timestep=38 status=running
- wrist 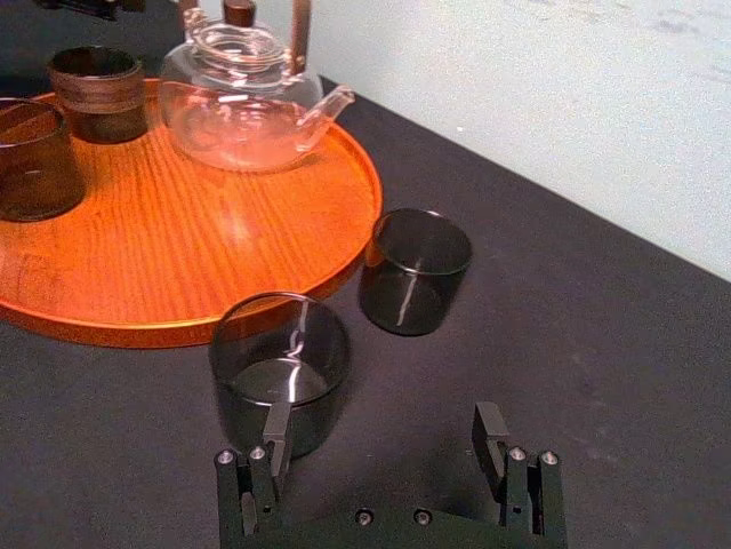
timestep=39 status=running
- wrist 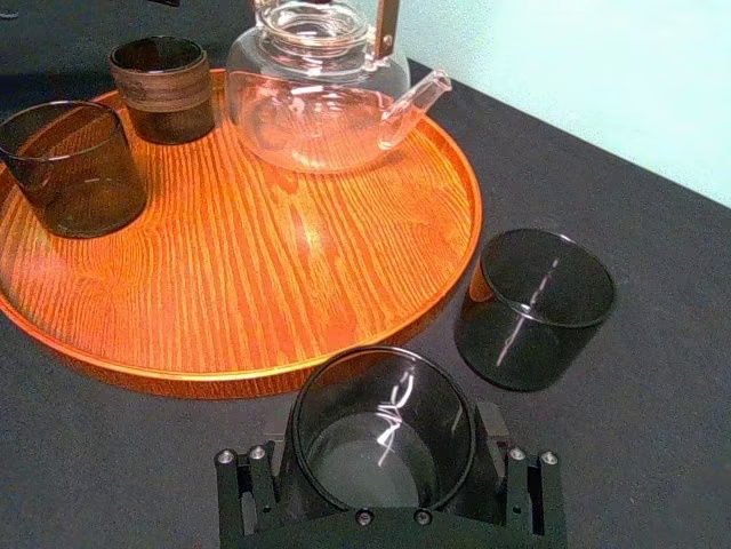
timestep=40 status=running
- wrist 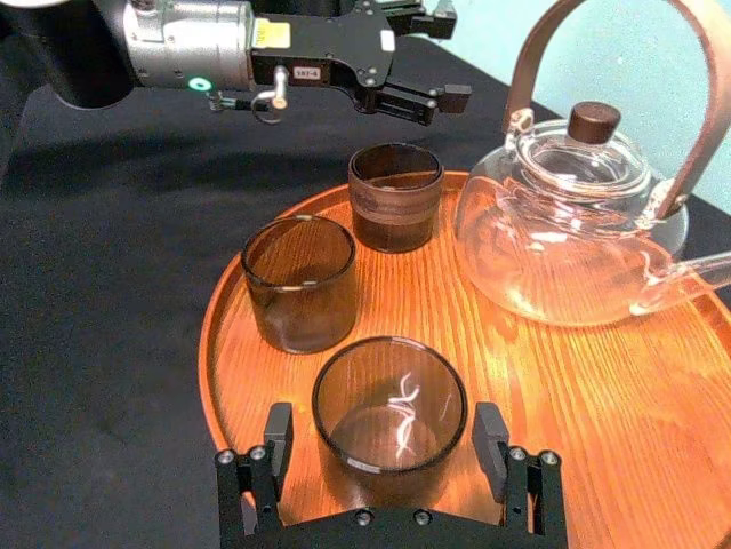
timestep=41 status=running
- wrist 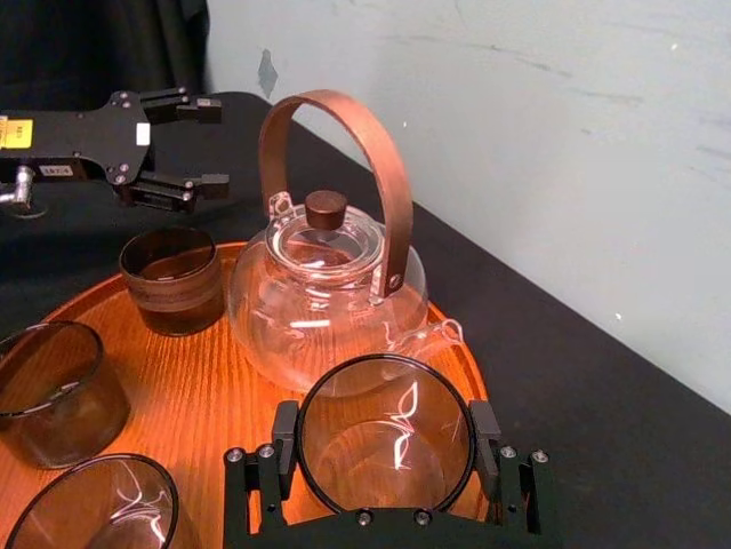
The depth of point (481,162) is 43.7 cm.
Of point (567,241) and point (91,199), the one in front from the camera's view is point (567,241).
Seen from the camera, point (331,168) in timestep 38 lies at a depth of 42.4 cm.
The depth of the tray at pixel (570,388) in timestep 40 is 26.1 cm.
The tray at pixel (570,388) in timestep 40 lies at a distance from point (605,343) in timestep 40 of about 4.6 cm.
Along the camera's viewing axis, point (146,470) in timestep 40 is 23.0 cm out.
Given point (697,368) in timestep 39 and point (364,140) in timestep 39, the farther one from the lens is point (364,140) in timestep 39.
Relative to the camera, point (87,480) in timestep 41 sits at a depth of 21.3 cm.
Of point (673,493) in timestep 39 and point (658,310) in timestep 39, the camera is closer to point (673,493) in timestep 39.
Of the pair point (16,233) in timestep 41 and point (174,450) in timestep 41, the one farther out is point (16,233) in timestep 41.
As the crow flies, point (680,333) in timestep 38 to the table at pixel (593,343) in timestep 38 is 8.3 cm.
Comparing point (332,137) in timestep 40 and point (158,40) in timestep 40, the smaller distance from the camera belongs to point (158,40) in timestep 40.
